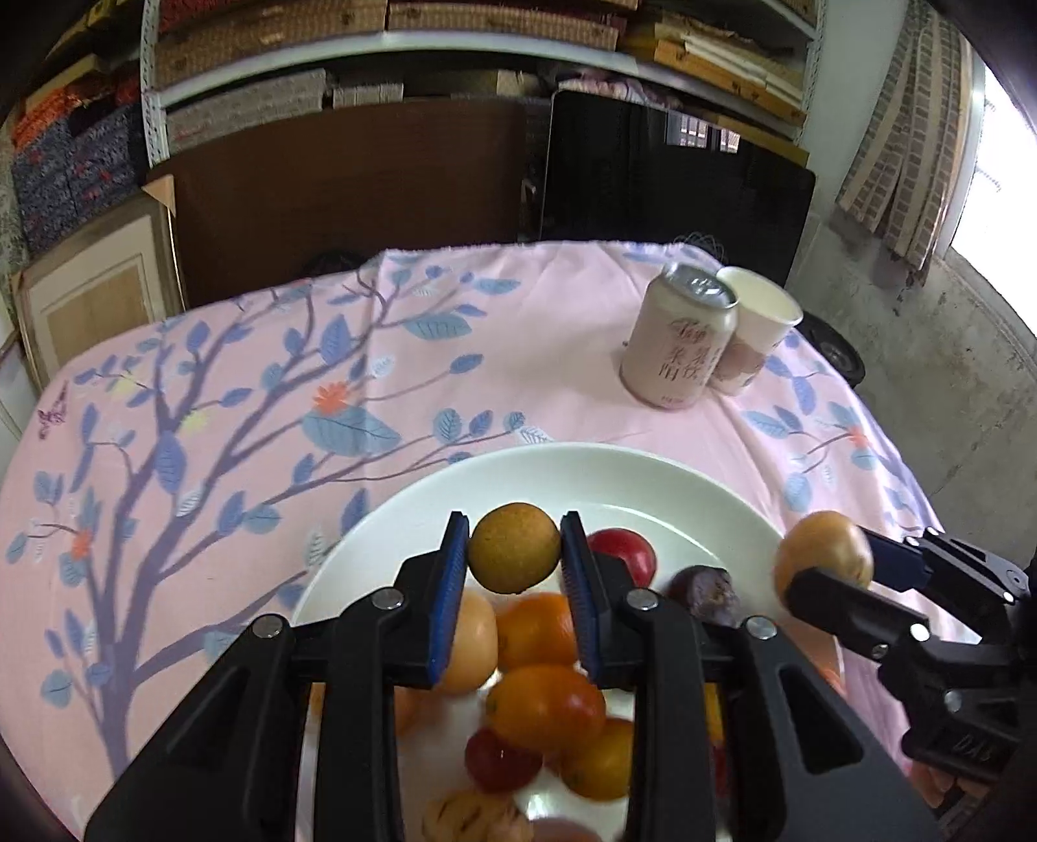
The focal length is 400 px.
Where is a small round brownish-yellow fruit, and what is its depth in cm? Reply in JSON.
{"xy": [514, 548], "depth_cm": 10.9}
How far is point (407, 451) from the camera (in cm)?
22.4
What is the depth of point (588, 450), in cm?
19.8
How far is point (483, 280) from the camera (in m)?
0.347
